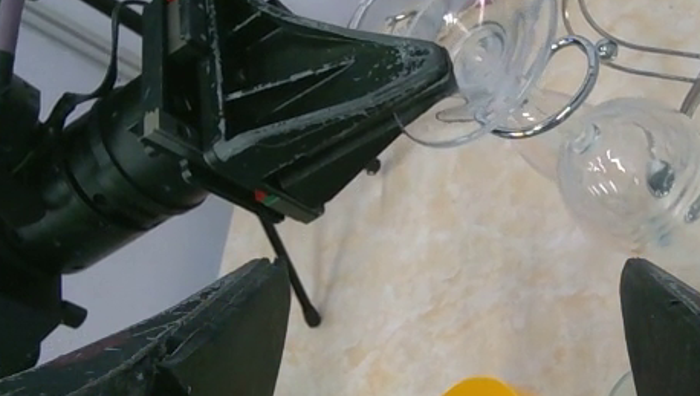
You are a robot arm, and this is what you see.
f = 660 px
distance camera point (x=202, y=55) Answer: 257 mm
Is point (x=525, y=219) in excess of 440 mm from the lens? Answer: Yep
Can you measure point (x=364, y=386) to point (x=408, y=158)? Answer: 276 mm
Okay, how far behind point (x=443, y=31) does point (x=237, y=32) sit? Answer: 40 mm
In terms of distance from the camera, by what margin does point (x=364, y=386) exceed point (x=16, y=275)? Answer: 418 mm
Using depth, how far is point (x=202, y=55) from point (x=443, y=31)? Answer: 92 mm
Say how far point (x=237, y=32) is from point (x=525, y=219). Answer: 448 mm
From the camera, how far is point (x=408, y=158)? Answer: 821 mm
